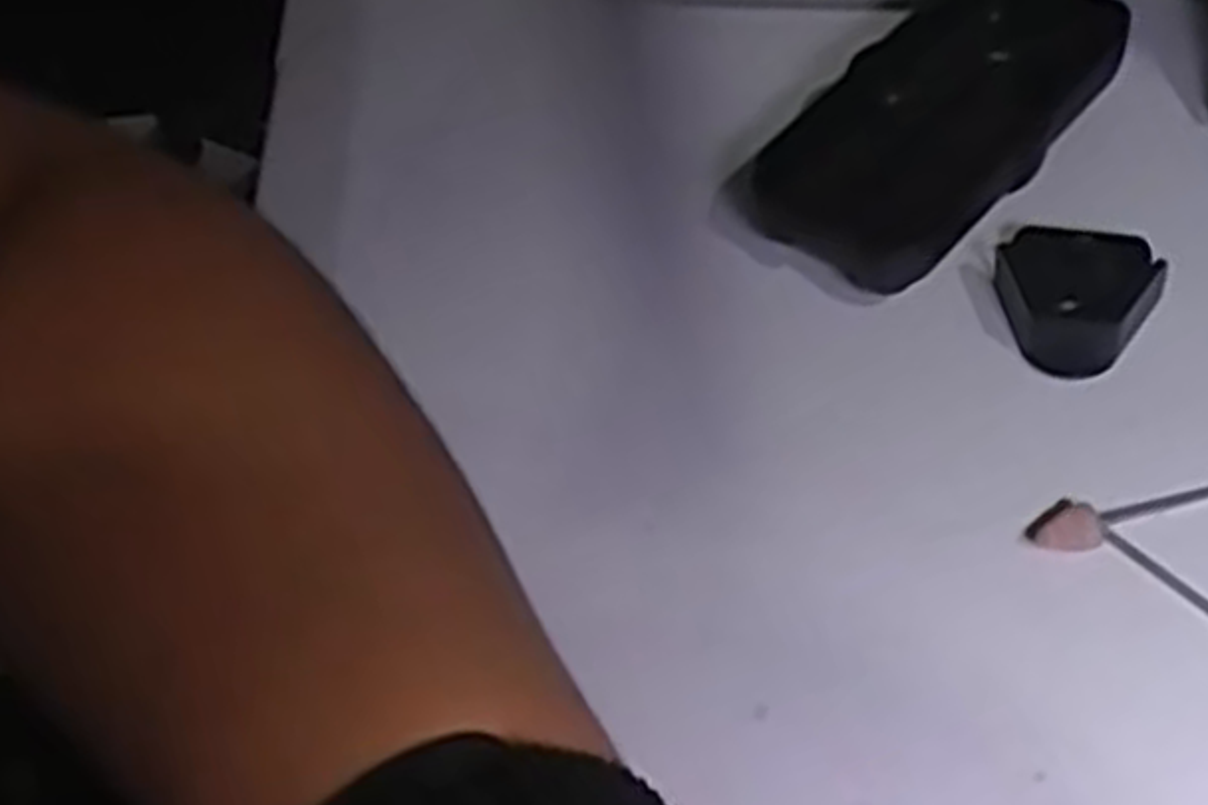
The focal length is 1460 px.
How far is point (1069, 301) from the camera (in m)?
0.34
